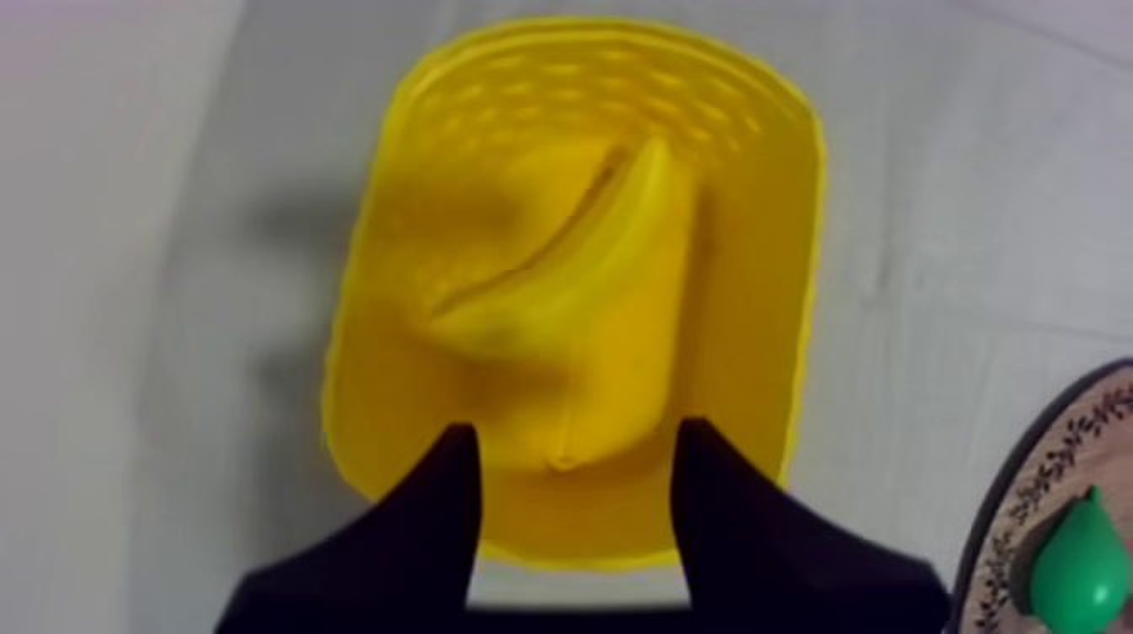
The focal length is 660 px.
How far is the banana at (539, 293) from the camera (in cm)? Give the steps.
Actual size ≈ 14.6 cm
Edges: (467, 353), (669, 188)
Size in the image = √((669 - 467)² + (353 - 188)²) = 261 px
Depth = focal length · actual size / size in the image = 660 · 14.6 / 261 = 36.9 cm
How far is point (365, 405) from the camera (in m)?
0.278
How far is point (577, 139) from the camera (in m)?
0.360
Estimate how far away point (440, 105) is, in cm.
29.0
